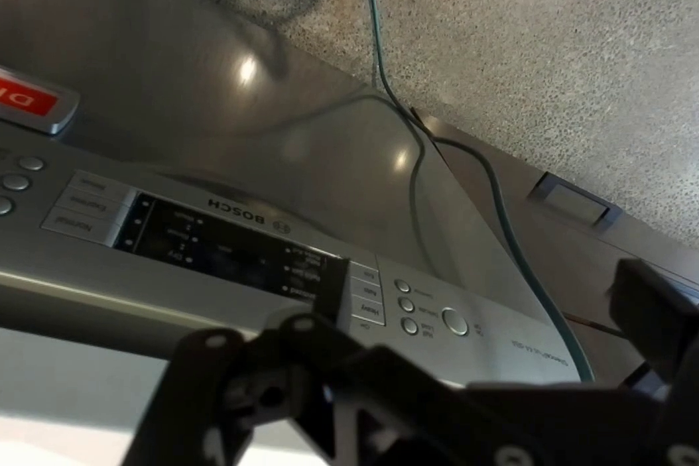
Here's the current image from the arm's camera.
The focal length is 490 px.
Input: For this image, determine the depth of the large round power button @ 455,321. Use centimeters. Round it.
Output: 33 cm
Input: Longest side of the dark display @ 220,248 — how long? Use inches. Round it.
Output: 4 in
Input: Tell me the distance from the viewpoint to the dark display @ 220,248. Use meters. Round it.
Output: 0.26 m
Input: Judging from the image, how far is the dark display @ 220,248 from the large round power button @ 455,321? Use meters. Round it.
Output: 0.16 m
